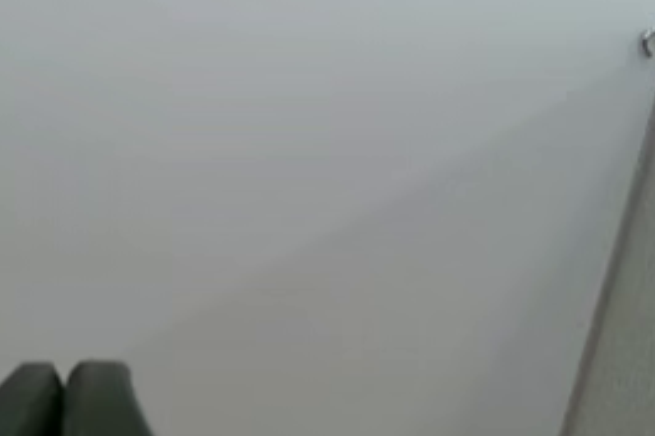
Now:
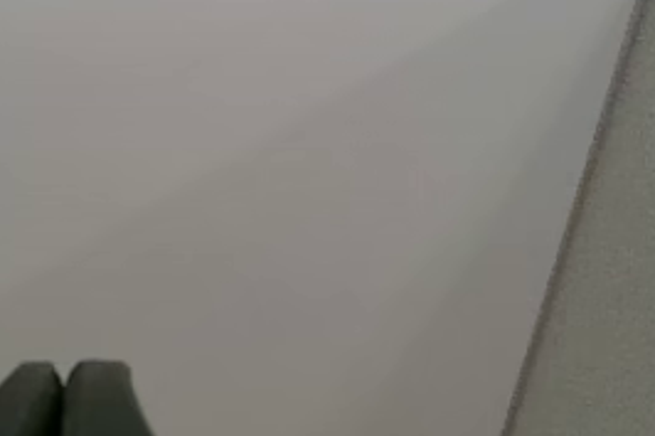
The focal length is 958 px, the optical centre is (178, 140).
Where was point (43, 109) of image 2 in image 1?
[49, 238]
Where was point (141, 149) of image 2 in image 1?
[148, 278]
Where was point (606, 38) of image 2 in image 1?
[618, 167]
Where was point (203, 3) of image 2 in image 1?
[212, 133]
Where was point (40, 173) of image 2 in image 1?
[45, 302]
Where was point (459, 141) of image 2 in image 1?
[471, 271]
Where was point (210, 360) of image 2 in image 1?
out of view
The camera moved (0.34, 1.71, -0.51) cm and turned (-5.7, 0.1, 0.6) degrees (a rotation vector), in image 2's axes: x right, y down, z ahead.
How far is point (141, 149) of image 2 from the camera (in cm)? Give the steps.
Same point in image 1: (148, 278)
Lens distortion: small
With the camera's turn undone = (148, 278) rotated by (5.7, -0.1, -0.6) degrees = (148, 182)
Parallax in y = 182 − 149 = 33 px
Pixels from centre = 182 − 140 = 42 px
Depth = (focal length × move down − pixels from centre × move ahead) / parallax = (958 × 1.71 − 42 × (-0.51)) / 33 = (1638.18 − (-21.42)) / 33 = 1659.6 / 33 = 50.3 cm
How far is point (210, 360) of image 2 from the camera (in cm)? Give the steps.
Same point in image 1: out of view, so can't triangulate
Depth by eye ≈ 56.8 cm
